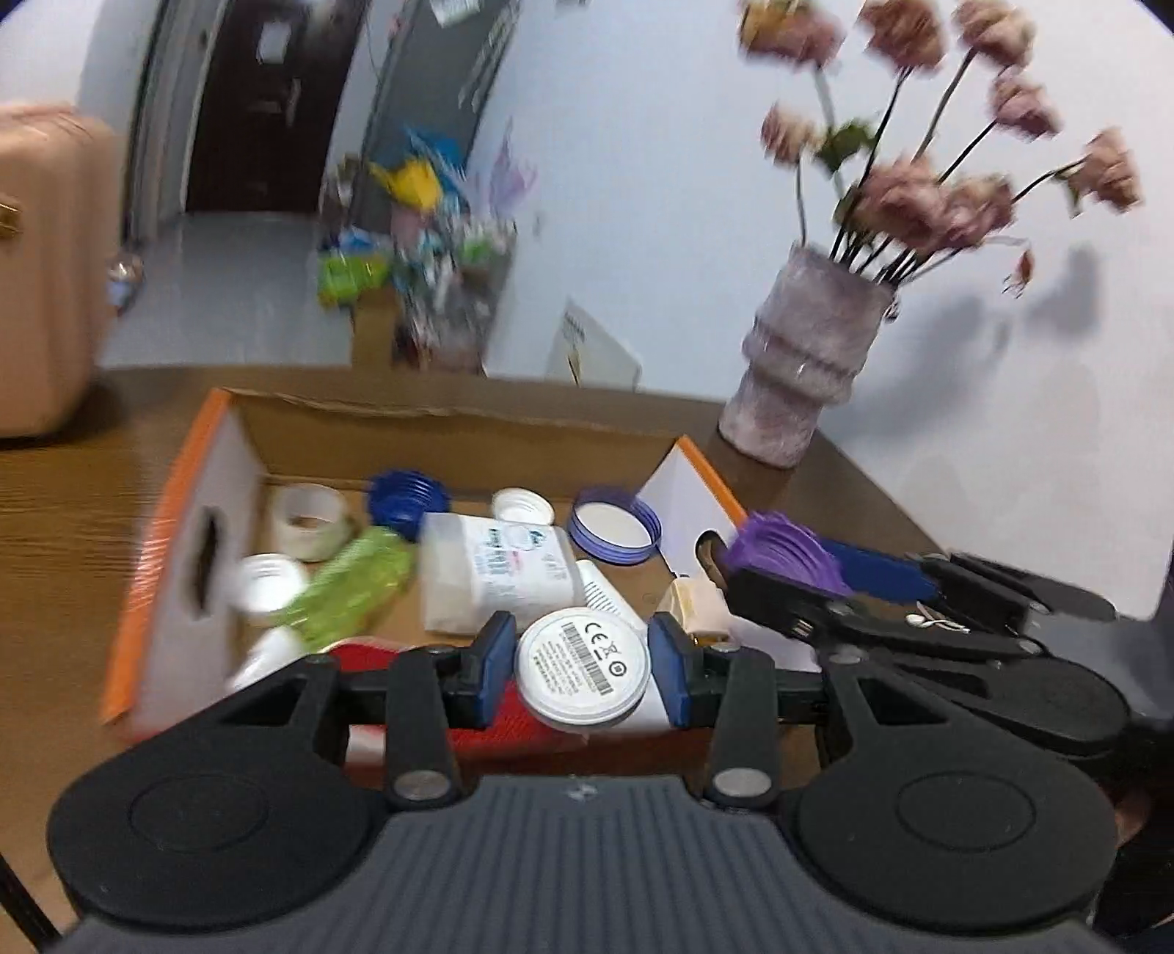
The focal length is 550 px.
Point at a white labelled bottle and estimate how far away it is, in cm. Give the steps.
Pixel: (503, 569)
Edges: (418, 574), (579, 574)
Apparent span = 579 − 418 = 161 px
True span ≈ 8.7 cm
Depth = focal length × true span / apparent span = 550 × 8.7 / 161 = 29.7 cm
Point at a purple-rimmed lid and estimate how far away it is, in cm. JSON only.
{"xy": [613, 525], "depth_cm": 40.2}
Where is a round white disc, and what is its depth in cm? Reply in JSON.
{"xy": [584, 668], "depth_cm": 12.8}
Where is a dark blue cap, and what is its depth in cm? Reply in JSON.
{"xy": [404, 500], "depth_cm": 33.4}
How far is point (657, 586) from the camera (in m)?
0.376
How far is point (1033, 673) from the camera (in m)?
0.107
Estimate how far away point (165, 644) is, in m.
0.158
